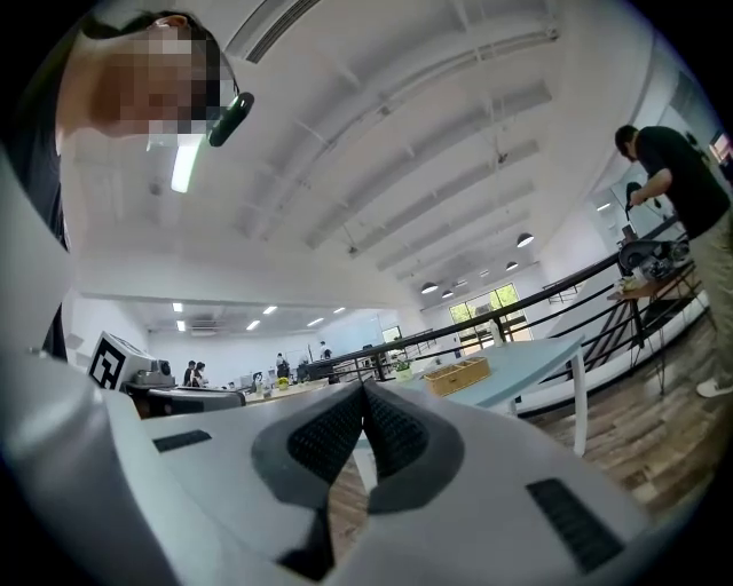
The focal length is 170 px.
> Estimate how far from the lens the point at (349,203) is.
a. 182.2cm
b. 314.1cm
b
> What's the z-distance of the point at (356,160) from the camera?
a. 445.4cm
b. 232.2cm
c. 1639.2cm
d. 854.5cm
b
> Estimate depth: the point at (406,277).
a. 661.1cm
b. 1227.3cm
a
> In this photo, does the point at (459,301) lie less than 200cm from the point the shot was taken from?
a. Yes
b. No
b
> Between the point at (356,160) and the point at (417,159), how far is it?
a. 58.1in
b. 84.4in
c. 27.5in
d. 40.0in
d
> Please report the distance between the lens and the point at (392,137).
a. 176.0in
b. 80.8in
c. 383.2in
b
